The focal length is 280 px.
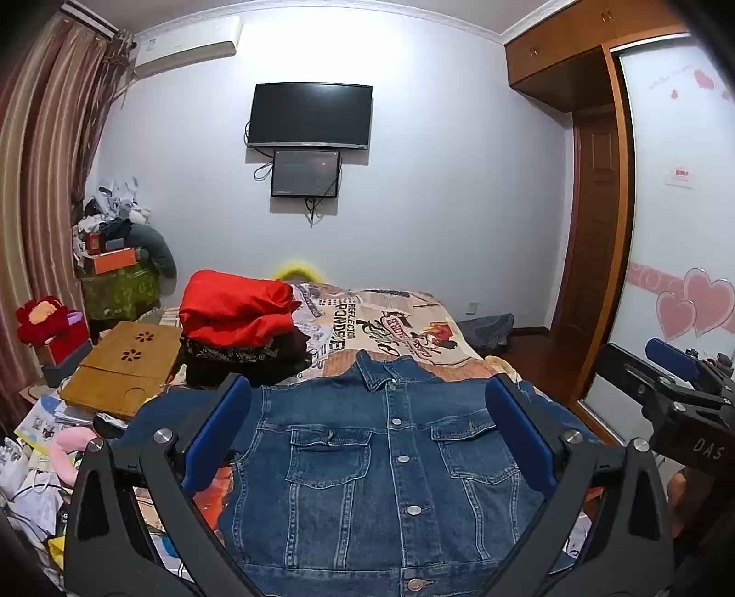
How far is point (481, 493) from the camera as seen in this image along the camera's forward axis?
0.845 ft

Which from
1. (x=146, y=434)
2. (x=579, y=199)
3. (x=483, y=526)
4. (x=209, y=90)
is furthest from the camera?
(x=579, y=199)

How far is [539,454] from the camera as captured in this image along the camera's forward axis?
0.06 meters

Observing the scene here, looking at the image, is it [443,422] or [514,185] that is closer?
[443,422]

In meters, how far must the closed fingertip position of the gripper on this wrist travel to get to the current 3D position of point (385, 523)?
0.23

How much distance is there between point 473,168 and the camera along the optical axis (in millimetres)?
1632

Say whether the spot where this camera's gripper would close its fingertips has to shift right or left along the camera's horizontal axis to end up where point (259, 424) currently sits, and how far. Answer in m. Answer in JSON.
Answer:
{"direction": "left", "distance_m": 0.178}

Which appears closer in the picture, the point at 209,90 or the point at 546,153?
the point at 209,90

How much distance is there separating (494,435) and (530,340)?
2.06 metres

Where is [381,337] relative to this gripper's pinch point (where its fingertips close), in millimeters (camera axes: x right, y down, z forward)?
(40, 81, 660)

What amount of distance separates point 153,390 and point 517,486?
77.5 centimetres

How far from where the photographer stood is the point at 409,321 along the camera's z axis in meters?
0.94

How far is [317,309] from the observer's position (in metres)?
0.92

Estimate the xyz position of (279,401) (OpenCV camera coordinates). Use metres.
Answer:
(-0.159, 0.188, 0.466)

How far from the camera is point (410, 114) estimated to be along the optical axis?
1.46 metres

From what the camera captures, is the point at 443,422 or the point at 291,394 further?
the point at 291,394

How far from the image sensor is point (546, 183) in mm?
1738

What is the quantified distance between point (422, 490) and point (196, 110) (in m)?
2.03

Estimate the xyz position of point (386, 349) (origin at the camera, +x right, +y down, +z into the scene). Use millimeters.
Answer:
(47, 129, 683)

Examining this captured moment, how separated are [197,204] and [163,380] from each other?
1254mm

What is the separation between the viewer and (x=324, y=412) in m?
0.45

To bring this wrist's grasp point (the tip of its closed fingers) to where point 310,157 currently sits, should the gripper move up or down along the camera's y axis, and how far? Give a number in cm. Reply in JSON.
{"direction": "up", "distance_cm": 80.6}

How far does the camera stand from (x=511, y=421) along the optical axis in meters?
0.08

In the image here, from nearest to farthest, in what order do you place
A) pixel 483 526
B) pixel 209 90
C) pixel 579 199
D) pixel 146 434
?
pixel 483 526 → pixel 146 434 → pixel 209 90 → pixel 579 199

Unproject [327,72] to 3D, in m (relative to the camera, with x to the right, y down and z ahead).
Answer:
(-0.241, -1.359, 1.299)

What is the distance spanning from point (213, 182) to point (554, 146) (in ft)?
8.16

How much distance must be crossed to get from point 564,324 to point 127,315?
3.03m
